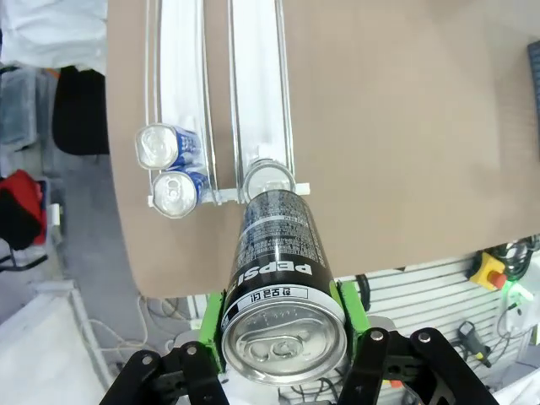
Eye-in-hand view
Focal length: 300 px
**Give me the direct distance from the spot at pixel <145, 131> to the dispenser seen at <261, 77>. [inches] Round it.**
That's roughly 8 inches.

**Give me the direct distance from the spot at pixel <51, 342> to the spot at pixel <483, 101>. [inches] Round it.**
That's roughly 74 inches.

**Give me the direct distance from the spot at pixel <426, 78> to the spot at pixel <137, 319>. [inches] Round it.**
That's roughly 64 inches.

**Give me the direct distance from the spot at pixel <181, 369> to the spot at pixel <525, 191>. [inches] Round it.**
That's roughly 28 inches.

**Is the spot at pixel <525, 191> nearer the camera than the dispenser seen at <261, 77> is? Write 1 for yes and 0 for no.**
0

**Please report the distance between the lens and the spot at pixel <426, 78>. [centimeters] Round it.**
The spot at pixel <426, 78> sits about 44 centimeters away.

